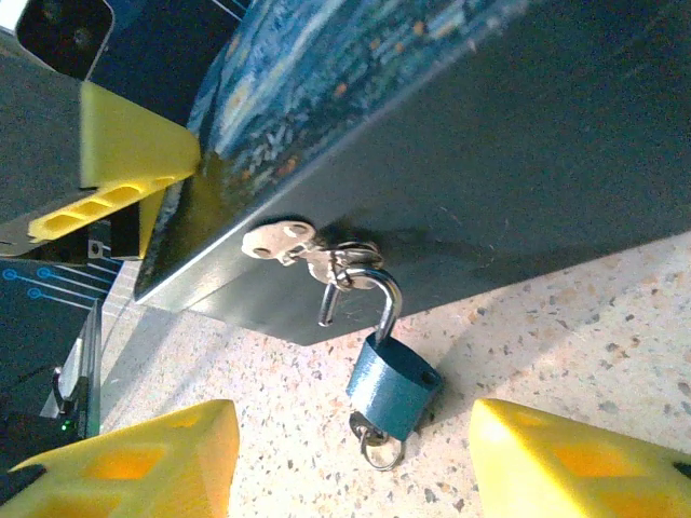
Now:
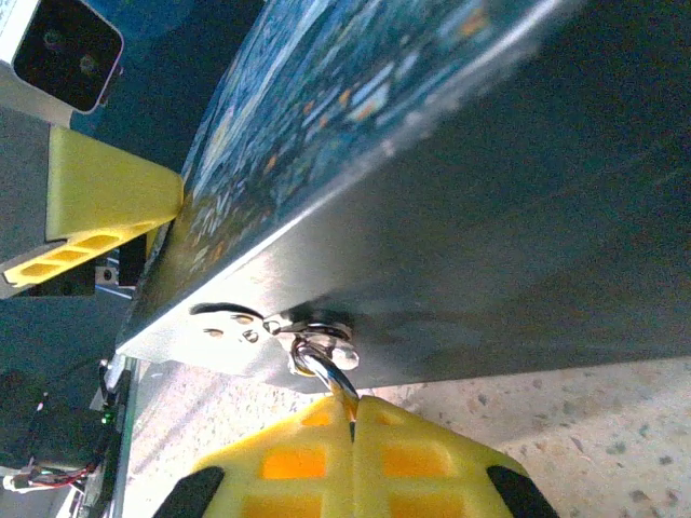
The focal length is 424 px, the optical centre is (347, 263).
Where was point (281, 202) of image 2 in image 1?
[368, 106]
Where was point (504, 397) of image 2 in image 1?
[500, 305]
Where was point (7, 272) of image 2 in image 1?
[32, 222]
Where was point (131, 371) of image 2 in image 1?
[88, 378]
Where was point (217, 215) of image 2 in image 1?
[274, 145]
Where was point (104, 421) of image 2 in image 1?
[64, 428]
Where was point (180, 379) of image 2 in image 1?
[156, 369]
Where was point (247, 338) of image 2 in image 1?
[292, 255]
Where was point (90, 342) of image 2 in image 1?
[35, 355]
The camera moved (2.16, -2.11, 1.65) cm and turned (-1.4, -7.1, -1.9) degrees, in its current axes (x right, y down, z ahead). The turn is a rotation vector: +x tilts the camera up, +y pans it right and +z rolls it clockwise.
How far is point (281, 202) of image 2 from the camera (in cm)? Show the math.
Match in image 1: (368, 106)
Lens distortion: small
Without the rotation = (368, 106) rotated by (1.4, 7.1, 1.9) degrees = (427, 93)
Shift in x = 427 - 281 = 146 px
Pixels from centre = 427 - 347 = 80 px
Depth = (focal length * move right - pixels from centre * move ahead) / shift = (424 * 2.16 - 80 * 1.65) / 146 = (915.84 - 132) / 146 = 783.84 / 146 = 5.4 cm
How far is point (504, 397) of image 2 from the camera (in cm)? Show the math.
Match in image 1: (500, 305)
Lens distortion: small
Without the rotation = (500, 305) rotated by (1.4, 7.1, 1.9) degrees = (561, 303)
Shift in y = 303 - 397 = -94 px
Pixels from centre = 303 - 263 = 40 px
Depth = (focal length * move down - pixels from centre * move ahead) / shift = (424 * (-2.11) - 40 * 1.65) / (-94) = (-894.64 - 66) / (-94) = -960.64 / (-94) = 10.2 cm
